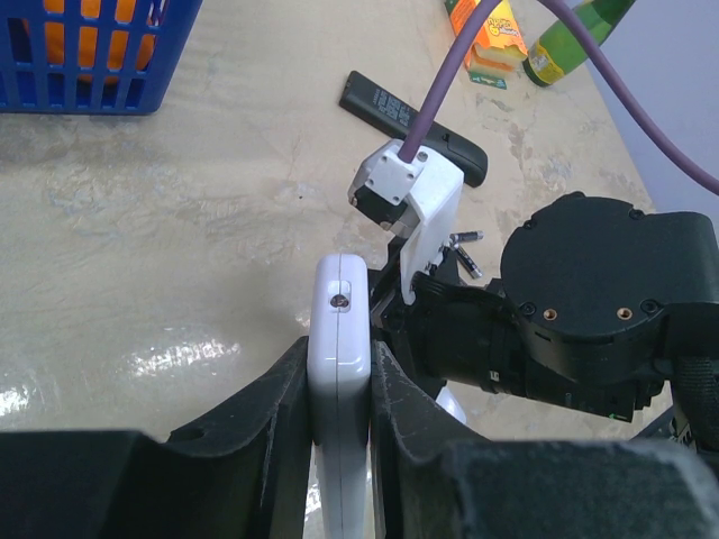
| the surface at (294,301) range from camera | 348mm |
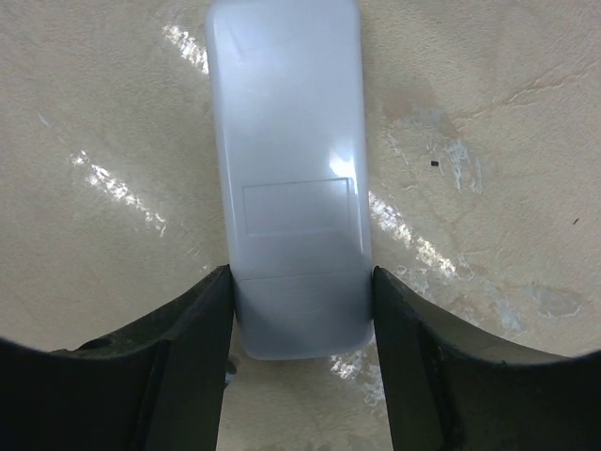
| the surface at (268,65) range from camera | 125mm |
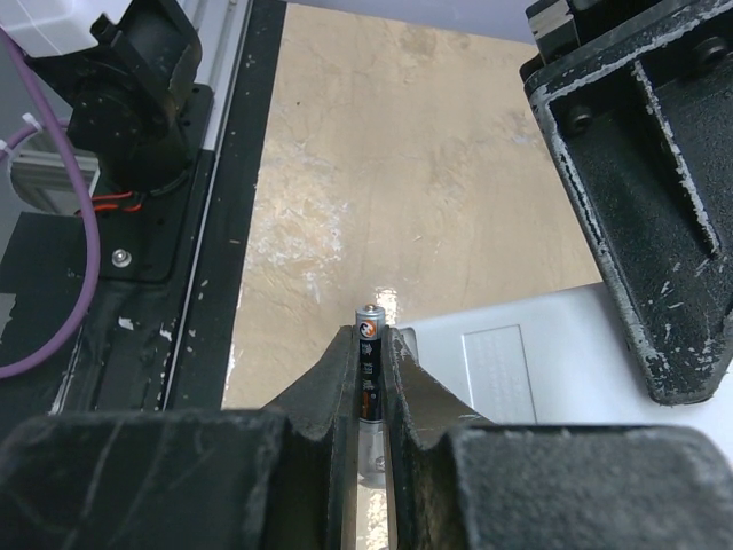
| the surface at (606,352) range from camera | 116mm |
